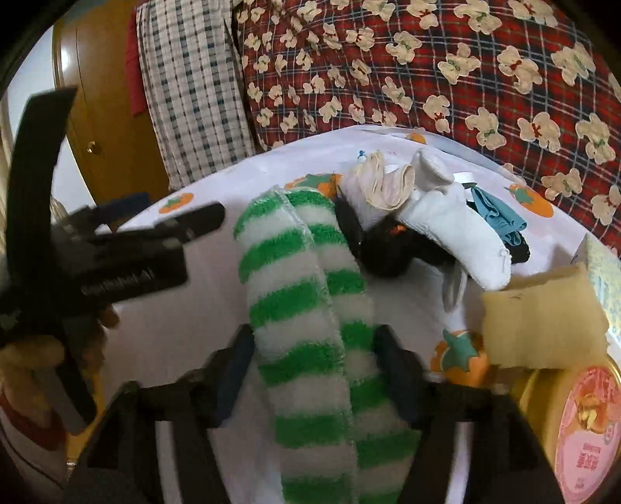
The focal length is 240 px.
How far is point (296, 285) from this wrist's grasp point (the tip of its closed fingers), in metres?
0.04

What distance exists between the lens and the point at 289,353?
97 mm

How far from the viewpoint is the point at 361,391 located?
0.09 m

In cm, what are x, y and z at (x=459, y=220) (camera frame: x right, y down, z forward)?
(8.6, -2.7, 11.9)

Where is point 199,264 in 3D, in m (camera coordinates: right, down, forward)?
(-0.109, -0.002, 0.211)

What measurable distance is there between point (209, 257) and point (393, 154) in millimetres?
327

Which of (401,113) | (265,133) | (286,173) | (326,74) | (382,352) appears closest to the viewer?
(382,352)

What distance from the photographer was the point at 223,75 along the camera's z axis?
60.5cm

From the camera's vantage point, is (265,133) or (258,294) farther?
(265,133)

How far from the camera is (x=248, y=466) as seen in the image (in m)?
0.09

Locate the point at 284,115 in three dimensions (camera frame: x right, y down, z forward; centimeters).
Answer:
(-9.7, -50.6, 67.6)

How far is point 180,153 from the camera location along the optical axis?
0.76m

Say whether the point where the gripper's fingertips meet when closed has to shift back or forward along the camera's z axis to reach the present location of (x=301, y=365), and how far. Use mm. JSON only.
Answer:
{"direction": "back", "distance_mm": 36}

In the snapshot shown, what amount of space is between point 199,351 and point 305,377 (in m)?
0.10

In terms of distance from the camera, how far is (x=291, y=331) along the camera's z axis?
0.325 feet

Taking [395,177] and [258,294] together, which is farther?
[395,177]

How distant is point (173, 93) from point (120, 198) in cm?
81.5

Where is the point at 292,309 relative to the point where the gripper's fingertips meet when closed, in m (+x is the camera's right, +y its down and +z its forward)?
(-0.010, -0.018, -0.027)

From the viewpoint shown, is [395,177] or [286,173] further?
[286,173]

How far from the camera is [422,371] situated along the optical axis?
0.08 m

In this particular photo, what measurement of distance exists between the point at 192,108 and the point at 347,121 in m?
0.59

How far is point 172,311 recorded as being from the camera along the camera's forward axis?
175mm

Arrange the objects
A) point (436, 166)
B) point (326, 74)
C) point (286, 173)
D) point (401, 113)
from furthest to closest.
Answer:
point (326, 74), point (401, 113), point (286, 173), point (436, 166)

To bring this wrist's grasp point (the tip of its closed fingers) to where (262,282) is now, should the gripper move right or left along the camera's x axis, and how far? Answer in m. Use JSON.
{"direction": "left", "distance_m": 0.025}

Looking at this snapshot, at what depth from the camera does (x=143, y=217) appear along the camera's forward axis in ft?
1.03

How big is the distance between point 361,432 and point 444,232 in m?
0.11
